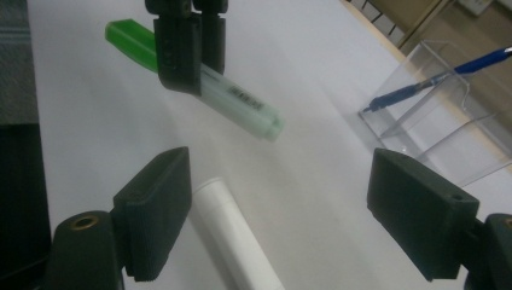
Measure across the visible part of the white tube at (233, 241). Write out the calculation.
Physical size ≈ 2.2 cm
Edge pixels: (220, 249), (251, 231)
Size in the image = √((251 - 220)² + (249 - 231)²) = 36 px
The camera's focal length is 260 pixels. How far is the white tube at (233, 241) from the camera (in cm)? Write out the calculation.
Distance from the camera = focal length × physical size / size in the image = 260 × 2.2 / 36 = 15.9 cm
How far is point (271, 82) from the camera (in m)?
0.296
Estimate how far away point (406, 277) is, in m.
0.209
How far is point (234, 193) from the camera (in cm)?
20.0
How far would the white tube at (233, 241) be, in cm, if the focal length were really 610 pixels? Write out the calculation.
Distance from the camera = focal length × physical size / size in the image = 610 × 2.2 / 36 = 37.3 cm
